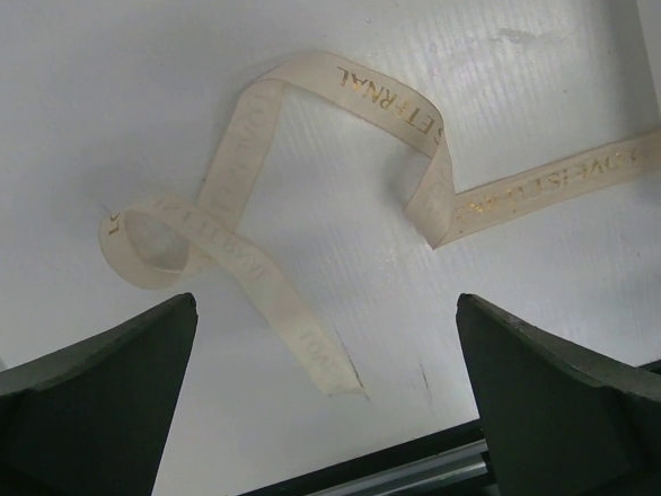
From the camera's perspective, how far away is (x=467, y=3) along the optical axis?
21.7 cm

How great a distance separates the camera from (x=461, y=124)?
0.775ft

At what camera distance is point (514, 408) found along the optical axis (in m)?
0.10

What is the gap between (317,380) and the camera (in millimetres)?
290

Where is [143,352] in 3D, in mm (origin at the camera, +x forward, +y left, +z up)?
(107, 46, -26)

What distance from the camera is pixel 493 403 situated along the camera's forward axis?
0.378 ft

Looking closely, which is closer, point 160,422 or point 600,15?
point 160,422

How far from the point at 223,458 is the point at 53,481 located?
263 mm

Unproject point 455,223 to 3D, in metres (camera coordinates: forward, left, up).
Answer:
(0.255, -0.072, 0.014)

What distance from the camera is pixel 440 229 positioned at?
0.23 m

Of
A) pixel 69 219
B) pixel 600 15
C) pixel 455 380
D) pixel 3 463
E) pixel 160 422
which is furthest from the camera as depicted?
pixel 455 380

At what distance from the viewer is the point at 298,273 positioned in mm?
264

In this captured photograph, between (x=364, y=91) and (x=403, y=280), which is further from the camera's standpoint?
(x=403, y=280)

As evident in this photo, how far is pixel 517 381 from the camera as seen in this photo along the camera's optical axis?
0.330 ft

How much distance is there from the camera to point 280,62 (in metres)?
0.22

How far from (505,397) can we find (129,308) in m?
0.23

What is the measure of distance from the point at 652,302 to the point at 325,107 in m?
0.24

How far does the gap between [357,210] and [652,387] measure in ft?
0.62

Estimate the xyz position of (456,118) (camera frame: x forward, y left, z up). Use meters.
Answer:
(0.235, -0.067, 0.068)

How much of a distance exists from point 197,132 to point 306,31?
0.08m

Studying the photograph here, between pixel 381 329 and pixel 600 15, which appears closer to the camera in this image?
pixel 600 15

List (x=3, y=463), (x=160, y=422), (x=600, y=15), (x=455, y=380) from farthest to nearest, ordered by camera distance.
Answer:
(x=455, y=380)
(x=600, y=15)
(x=160, y=422)
(x=3, y=463)

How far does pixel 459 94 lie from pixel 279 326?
0.552 ft
